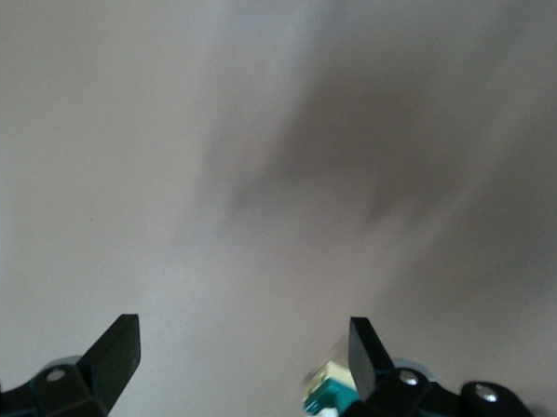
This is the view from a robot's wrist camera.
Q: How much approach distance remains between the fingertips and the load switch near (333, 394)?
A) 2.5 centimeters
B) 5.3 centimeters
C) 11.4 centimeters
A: C
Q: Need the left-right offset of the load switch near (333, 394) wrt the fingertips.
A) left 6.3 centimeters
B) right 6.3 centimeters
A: B
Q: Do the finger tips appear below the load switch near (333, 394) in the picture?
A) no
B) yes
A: A
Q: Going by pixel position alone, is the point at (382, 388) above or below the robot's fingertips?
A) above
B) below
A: B
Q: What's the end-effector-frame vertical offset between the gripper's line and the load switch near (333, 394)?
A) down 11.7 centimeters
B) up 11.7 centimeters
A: A
